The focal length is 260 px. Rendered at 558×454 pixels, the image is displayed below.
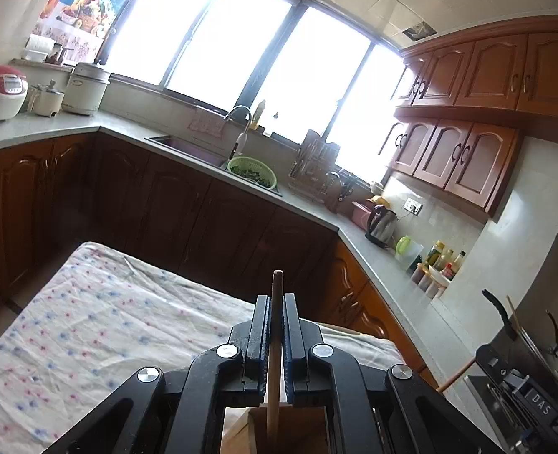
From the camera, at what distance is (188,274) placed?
1385mm

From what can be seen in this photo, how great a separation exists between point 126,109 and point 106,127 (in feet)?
2.011

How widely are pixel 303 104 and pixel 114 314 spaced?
6.214 feet

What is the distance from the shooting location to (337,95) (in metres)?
1.814

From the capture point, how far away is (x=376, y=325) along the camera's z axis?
813 millimetres

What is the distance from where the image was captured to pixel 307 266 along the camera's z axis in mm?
1429

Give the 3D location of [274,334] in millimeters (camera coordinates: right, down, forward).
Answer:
(-2, 44, 99)

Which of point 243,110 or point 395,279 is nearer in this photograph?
point 395,279

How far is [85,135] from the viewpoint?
941 mm

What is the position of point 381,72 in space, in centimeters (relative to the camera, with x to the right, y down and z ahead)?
(86.2, -129.9, 176.0)

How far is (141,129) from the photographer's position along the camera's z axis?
134.7 centimetres

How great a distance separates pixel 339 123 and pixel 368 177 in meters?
0.506

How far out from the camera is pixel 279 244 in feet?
4.485

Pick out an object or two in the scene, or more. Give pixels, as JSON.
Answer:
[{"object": "slim wooden chopstick", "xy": [274, 363]}]

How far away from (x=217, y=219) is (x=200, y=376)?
1259 mm

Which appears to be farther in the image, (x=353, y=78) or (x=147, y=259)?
(x=353, y=78)

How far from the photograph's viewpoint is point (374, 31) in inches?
61.17

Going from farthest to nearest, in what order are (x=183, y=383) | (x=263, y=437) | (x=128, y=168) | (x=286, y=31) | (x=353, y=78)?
(x=353, y=78)
(x=286, y=31)
(x=128, y=168)
(x=263, y=437)
(x=183, y=383)
